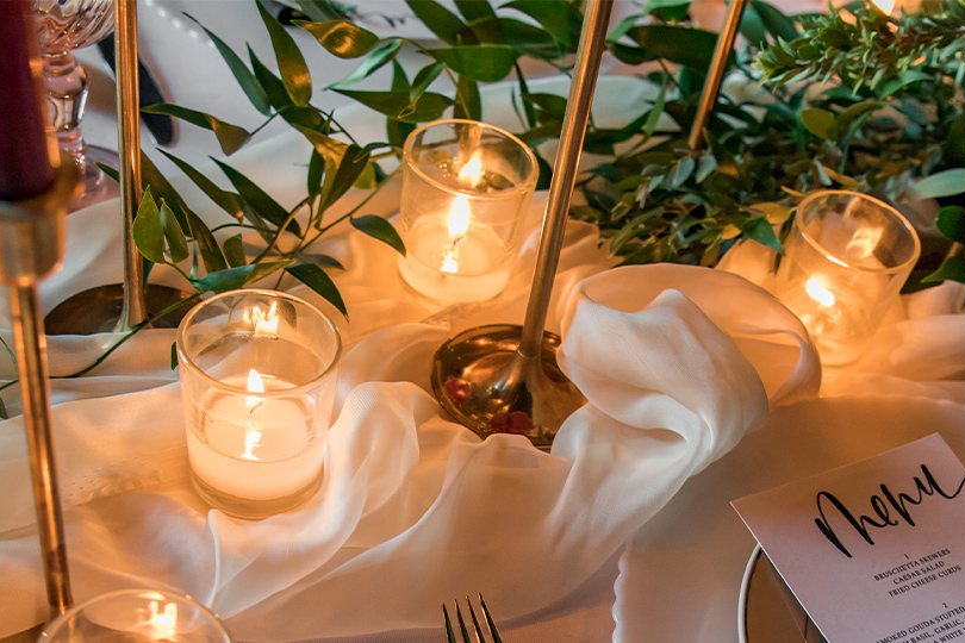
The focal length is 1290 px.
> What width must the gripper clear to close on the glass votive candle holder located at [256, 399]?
52 millimeters
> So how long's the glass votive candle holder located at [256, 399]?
83 millimeters
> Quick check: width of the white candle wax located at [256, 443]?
48 millimeters
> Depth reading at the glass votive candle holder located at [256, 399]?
456 millimeters
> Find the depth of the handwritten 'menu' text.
498 millimeters
